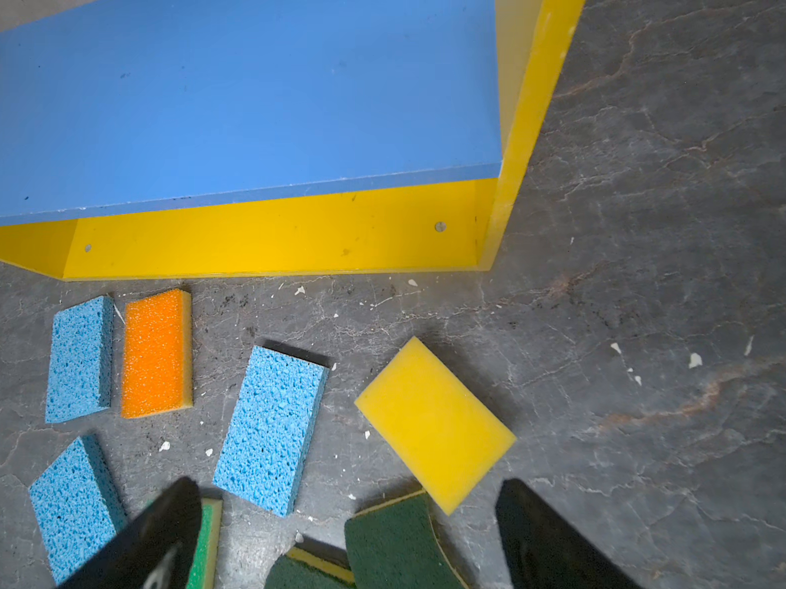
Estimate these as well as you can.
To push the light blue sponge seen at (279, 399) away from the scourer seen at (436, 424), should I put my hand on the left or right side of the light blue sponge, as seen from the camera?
Right
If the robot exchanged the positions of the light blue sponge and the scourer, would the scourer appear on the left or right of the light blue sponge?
Left
